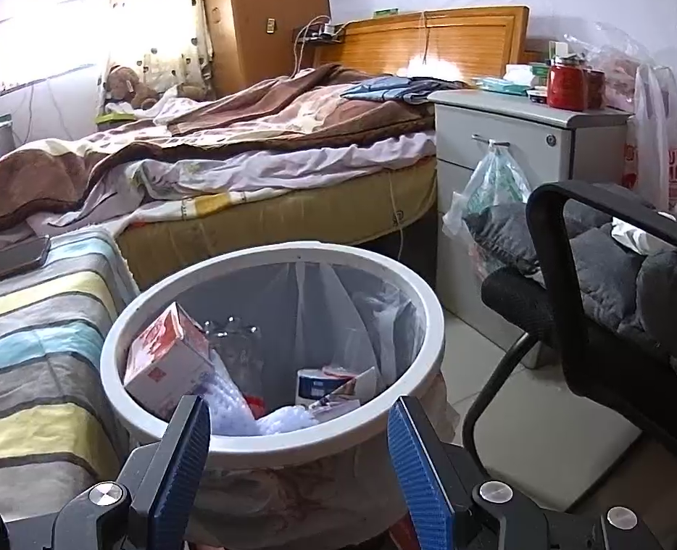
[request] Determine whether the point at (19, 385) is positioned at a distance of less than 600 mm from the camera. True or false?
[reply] True.
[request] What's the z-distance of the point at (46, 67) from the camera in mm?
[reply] 2245 mm.
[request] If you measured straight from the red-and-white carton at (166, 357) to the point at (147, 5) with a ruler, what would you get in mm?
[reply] 2991 mm.
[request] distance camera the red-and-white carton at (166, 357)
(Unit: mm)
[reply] 255 mm.
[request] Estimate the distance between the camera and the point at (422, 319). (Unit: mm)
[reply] 310 mm.
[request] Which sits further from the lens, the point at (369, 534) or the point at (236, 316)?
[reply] The point at (236, 316).
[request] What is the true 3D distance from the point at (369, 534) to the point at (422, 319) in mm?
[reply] 155 mm.
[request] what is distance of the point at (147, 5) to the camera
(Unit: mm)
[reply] 2344 mm.
